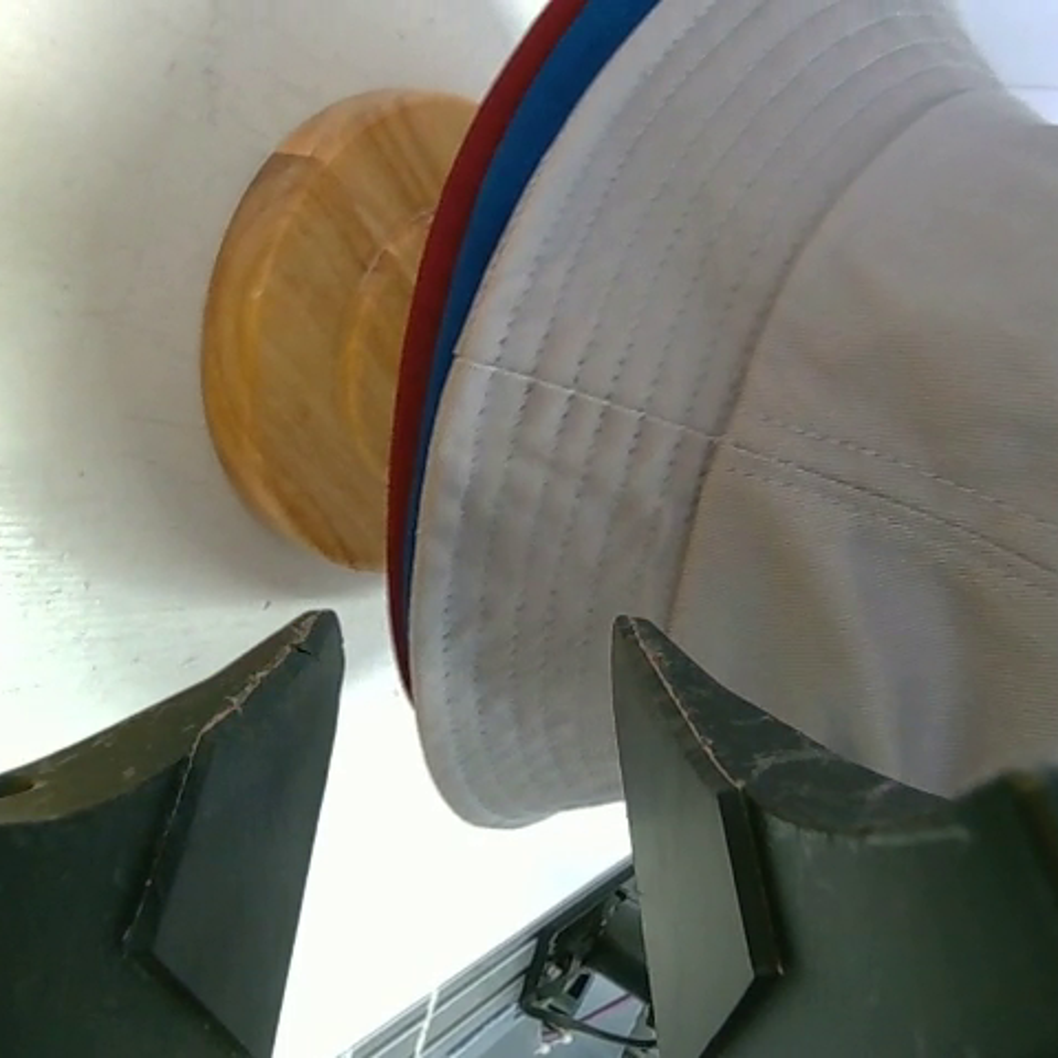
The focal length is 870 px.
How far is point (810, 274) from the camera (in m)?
0.156
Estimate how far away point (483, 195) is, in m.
0.154
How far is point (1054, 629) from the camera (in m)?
0.137
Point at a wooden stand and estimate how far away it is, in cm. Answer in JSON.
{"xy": [325, 243], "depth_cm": 23.4}
